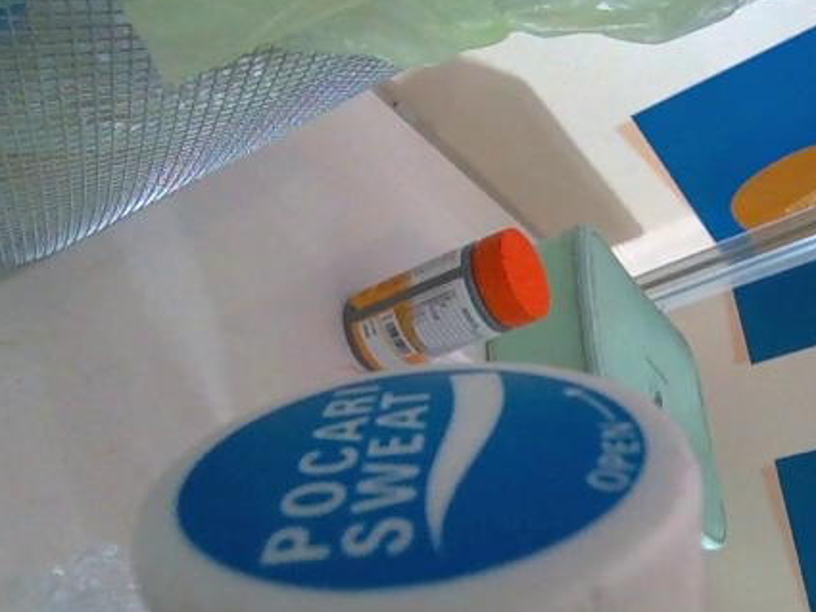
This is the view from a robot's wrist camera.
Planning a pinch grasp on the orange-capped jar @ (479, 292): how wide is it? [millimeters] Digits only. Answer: 48
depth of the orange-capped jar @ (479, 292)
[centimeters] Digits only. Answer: 39.1
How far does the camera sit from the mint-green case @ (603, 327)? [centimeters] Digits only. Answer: 54.7
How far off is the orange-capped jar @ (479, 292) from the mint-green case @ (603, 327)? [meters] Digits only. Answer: 0.180
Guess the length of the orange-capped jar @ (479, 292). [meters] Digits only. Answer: 0.118
